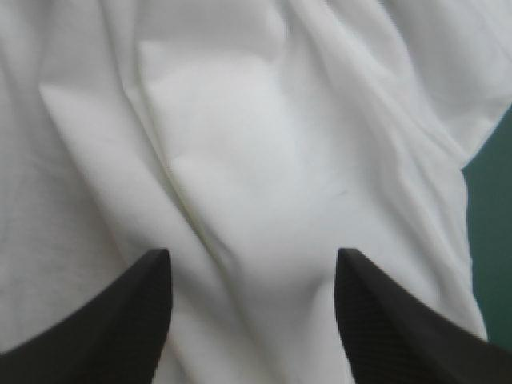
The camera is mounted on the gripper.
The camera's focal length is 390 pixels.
**Question:** in gripper frame, up/down to the T-shirt at pixel (240,144) in mm?
**Answer:** 31 mm up

**Question:** How far should you strafe to line up with the T-shirt at pixel (240,144) in mm?
**Answer:** 6 mm to the left

**Question:** Tell me how much farther the gripper must advance to line up with the T-shirt at pixel (240,144). Answer in mm.
**Answer:** 37 mm

